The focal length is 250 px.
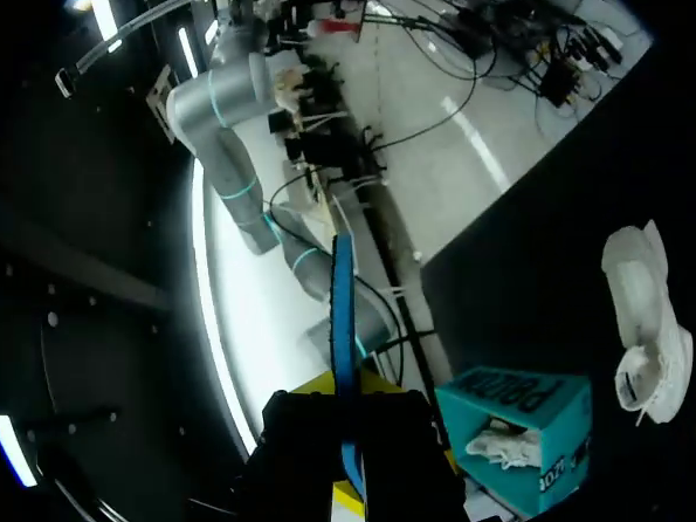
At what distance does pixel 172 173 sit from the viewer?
332.5 centimetres

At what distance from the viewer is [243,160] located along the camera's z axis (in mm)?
440

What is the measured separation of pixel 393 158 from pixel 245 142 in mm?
3055

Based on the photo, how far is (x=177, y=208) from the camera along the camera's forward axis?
3152mm

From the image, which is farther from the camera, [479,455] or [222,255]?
[222,255]

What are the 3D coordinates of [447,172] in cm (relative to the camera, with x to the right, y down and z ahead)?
(74.5, -67.4, 167.7)

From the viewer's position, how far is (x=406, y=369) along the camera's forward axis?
2.963m

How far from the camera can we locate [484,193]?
1.362 meters

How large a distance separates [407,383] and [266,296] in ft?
7.211

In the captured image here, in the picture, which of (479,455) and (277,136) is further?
(277,136)

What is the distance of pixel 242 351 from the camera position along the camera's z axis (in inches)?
113.15

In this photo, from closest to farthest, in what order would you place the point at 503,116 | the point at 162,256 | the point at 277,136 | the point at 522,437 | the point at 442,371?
the point at 522,437, the point at 503,116, the point at 442,371, the point at 162,256, the point at 277,136

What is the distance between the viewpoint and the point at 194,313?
2671 mm

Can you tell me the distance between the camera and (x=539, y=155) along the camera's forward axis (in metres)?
0.839

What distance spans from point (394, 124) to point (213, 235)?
9.617ft

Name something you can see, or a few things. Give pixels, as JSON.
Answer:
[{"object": "insole", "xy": [344, 304]}]

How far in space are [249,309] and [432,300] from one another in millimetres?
2776

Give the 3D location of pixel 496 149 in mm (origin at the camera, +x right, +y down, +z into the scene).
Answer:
(844, -653, 1126)
